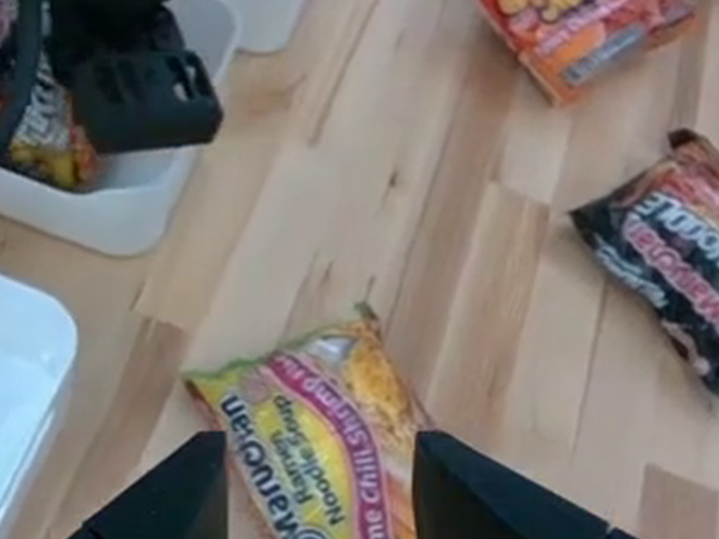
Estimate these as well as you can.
How far back from the lens is the surface at column 696, row 37 (cm)? No need to be exact.
Answer: 65cm
Depth estimate for the surface at column 681, row 130, please. Report lengths in cm. No need to be exact.
Answer: 56cm
how far behind the surface at column 166, row 415, depth-wise, is the surface at column 681, row 386 (cm)? No need to be exact.
Answer: 10cm
Estimate depth: the surface at column 257, row 87. Report lengths in cm. No need to be exact.
Answer: 52cm
For this image, determine the depth of the surface at column 585, row 279. Report lengths in cm. No need to be exact.
Answer: 51cm
Where along the depth axis is the surface at column 691, row 276, counting from the camera (cm)? No need to be exact.
Answer: 49cm
Taking depth into account, what's the distance between the surface at column 585, row 279 and the surface at column 691, row 276 (cm)? No need to be exact.
Answer: 6cm
